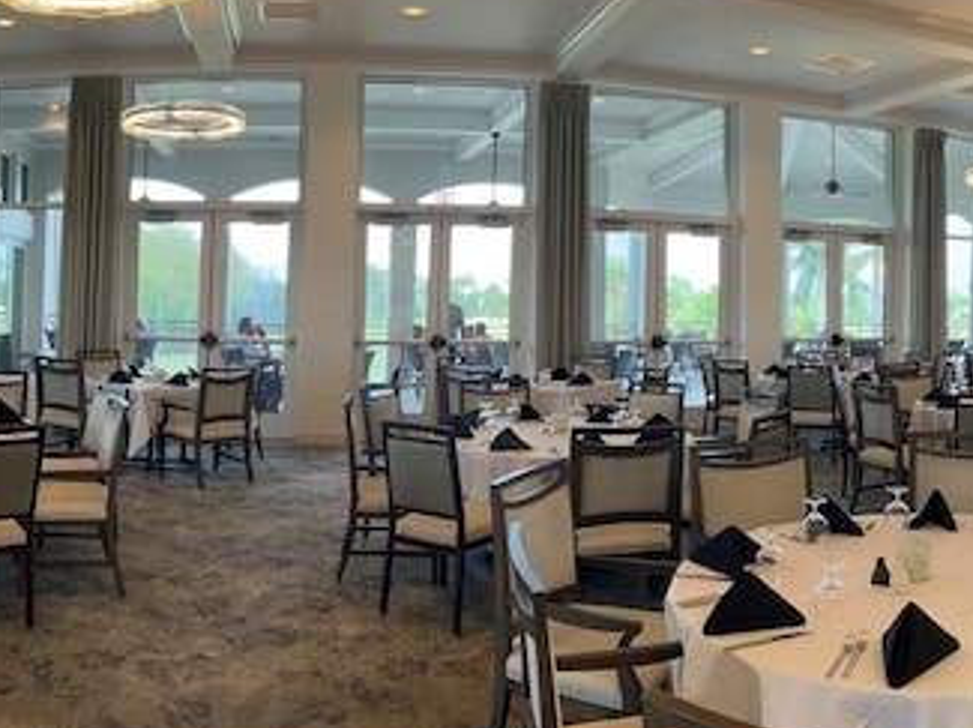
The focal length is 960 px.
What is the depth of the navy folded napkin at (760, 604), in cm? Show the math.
Edge pixels: (701, 630), (806, 618)
Actual size ≈ 26.1 cm
Size in the image = √((806 − 701)² + (630 − 618)²) = 106 px
Depth = focal length × actual size ÷ size in the image = 960 × 26.1 ÷ 106 = 236.4 cm
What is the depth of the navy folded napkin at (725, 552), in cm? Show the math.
Edge pixels: (702, 539), (756, 562)
Actual size ≈ 17.6 cm
Size in the image = √((756 − 702)² + (562 − 539)²) = 59 px
Depth = focal length × actual size ÷ size in the image = 960 × 17.6 ÷ 59 = 286.4 cm
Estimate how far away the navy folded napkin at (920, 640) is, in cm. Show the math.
Edge pixels: (940, 624), (886, 685)
Actual size ≈ 18.0 cm
Size in the image = √((940 − 886)² + (685 − 624)²) = 81 px
Depth = focal length × actual size ÷ size in the image = 960 × 18.0 ÷ 81 = 213.3 cm
